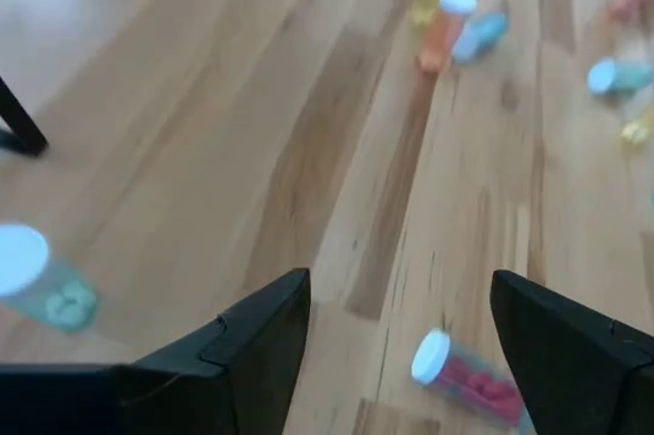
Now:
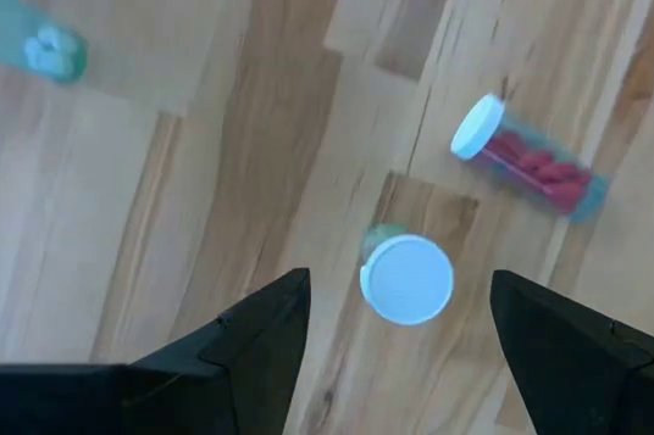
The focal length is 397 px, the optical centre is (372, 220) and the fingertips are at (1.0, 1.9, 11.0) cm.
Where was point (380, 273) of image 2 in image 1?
out of view
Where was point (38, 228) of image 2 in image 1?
out of view
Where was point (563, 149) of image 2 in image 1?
[497, 369]
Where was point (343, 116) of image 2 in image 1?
[320, 353]
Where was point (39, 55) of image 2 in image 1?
[59, 308]
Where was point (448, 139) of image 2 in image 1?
[408, 367]
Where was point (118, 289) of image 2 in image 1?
out of view
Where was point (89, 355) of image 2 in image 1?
out of view
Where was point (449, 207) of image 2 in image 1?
[416, 431]
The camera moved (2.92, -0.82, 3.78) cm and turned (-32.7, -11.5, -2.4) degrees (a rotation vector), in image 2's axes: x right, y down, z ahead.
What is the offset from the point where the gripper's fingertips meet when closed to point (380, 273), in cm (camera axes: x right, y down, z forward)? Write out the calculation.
In image 1: out of view, so can't triangulate
Estimated depth ≈ 13.8 cm
Right of the camera = (x - centre x) * depth / focal length = (380 - 372) * 13.8 / 397 = 0.3 cm
Down from the camera = (y - centre y) * depth / focal length = (273 - 220) * 13.8 / 397 = 1.8 cm
From the fingertips = (right, down, depth) - fingertips = (0.3, 1.8, 13.8) - (1.0, 1.9, 11.0) = (-0.7, -0.1, 2.8) cm
Between the fingers? no
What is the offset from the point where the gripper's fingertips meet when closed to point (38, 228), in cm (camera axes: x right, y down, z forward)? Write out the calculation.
In image 1: out of view, so can't triangulate
Estimated depth ≈ 17.2 cm
Right of the camera ≈ -14.7 cm
Down from the camera ≈ 0.4 cm
From the fingertips = (right, down, depth) - fingertips = (-14.7, 0.4, 17.2) - (1.0, 1.9, 11.0) = (-15.7, -1.5, 6.2) cm
Between the fingers? no
